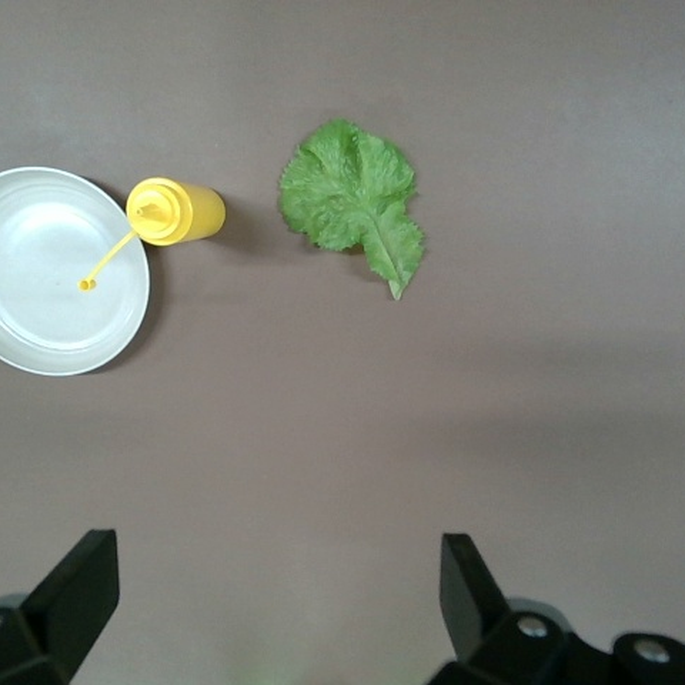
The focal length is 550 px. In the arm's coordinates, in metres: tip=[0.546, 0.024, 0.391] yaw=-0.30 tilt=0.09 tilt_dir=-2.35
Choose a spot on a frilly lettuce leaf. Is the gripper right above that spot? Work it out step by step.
Frilly lettuce leaf: at (347, 186)
Where the gripper would land: (321, 327)
Gap right in the picture: about 0.026 m
Gap up in the picture: about 0.136 m
Picture right, in the arm's axes = (cos(yaw), sin(yaw)) = (cos(-0.30), sin(-0.30)) = (0.955, -0.296)
Picture up, in the arm's axes = (-sin(yaw), cos(yaw)) = (0.296, 0.955)
Move = gap right * picture right + gap up * picture up = 0.026 * (0.955, -0.296) + 0.136 * (0.296, 0.955) = (0.065, 0.122) m
Target = tip + move = (0.546, 0.024) + (0.065, 0.122) = (0.611, 0.146) m
Distance to move = sqrt(0.065^2 + 0.122^2) = 0.138 m
Lined up (within 0.02 m)? 0.138 >= 0.02, so no
